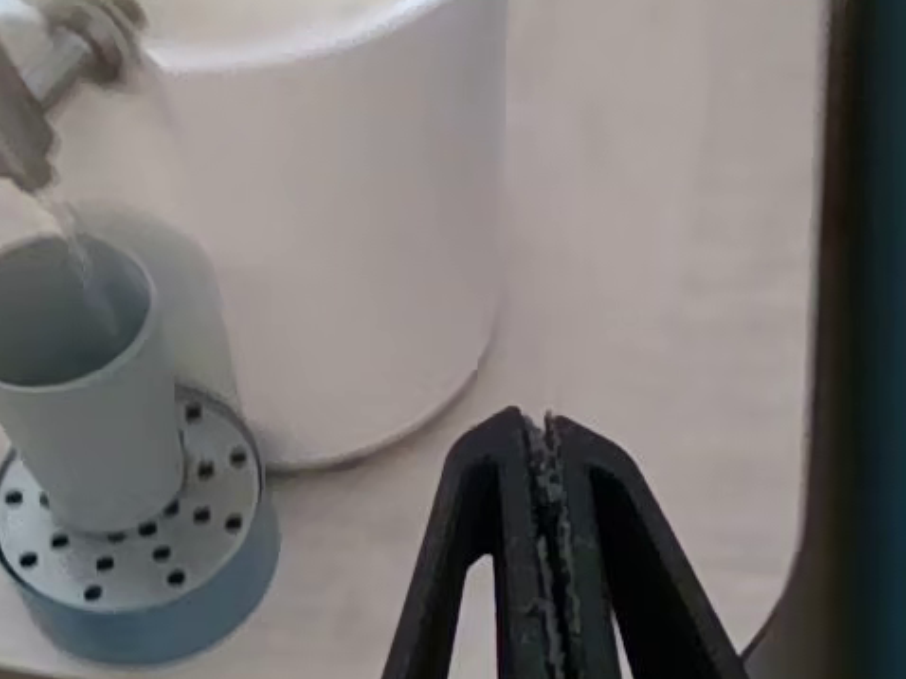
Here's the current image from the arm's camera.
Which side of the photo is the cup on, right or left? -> left
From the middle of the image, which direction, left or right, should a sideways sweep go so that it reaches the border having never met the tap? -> right
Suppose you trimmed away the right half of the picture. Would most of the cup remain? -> yes
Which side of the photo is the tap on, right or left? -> left
